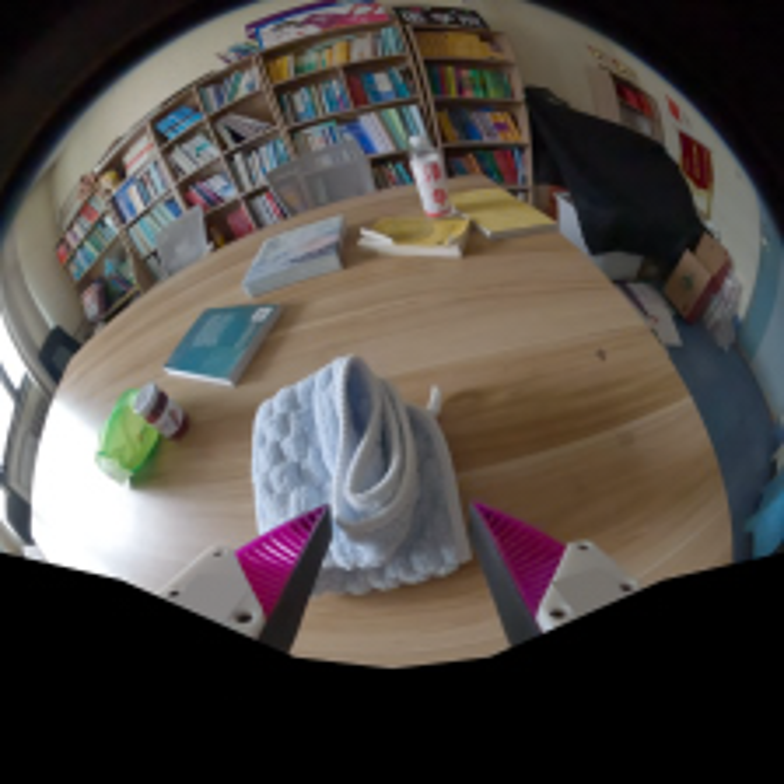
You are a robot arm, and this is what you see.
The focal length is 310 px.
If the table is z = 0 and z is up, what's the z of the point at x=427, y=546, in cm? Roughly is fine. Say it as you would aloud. four centimetres
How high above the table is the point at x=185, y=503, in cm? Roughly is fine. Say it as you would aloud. zero centimetres
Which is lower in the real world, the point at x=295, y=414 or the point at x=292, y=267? the point at x=292, y=267
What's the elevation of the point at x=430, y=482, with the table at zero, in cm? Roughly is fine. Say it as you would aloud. four centimetres
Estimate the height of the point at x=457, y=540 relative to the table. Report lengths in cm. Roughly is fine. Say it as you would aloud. four centimetres
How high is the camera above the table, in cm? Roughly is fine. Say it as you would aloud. twenty-nine centimetres
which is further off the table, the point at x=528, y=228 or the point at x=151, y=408 the point at x=151, y=408
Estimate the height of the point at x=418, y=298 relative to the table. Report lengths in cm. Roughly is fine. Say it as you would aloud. zero centimetres
